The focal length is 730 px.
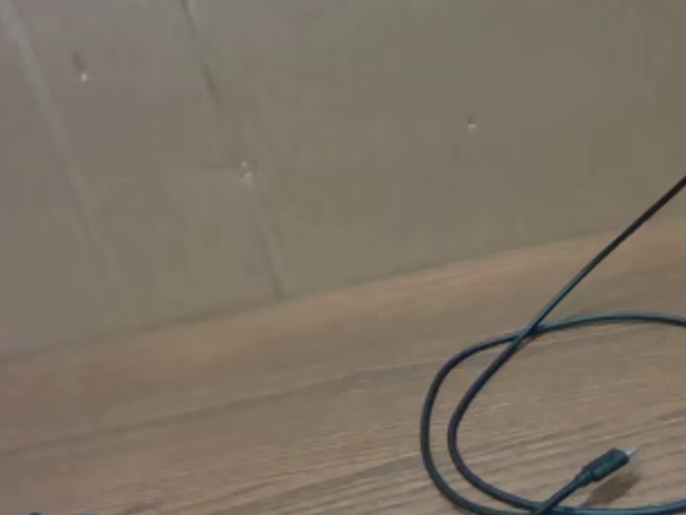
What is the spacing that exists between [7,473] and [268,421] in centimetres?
18.7

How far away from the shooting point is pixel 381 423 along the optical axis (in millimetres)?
443

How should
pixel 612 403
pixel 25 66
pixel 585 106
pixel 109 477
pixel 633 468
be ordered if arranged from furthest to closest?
pixel 25 66
pixel 585 106
pixel 109 477
pixel 612 403
pixel 633 468

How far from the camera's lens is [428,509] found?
1.186ft

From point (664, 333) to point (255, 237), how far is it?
14.02 inches

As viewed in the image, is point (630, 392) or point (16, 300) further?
point (16, 300)

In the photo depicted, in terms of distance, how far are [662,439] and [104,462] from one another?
354 mm

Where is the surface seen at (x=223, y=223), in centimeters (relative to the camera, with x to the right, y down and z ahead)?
(-10.0, -2.8, 65.1)

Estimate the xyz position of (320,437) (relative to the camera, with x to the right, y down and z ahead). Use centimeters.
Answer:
(-1.3, 11.1, 45.0)

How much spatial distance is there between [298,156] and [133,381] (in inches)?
8.77

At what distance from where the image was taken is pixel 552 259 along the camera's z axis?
581mm

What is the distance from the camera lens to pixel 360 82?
58.8 cm

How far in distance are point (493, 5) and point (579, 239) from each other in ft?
0.657

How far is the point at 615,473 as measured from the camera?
0.342 metres

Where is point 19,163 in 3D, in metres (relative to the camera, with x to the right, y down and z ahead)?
(-0.267, -0.078, 0.655)

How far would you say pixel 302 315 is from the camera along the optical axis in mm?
619

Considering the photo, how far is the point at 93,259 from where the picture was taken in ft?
2.232

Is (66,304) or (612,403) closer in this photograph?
(612,403)

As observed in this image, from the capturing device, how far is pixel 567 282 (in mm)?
536

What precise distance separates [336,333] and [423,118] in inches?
7.35

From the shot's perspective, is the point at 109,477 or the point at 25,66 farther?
the point at 25,66

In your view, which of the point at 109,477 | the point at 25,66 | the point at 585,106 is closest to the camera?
the point at 109,477

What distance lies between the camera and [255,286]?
0.670 m
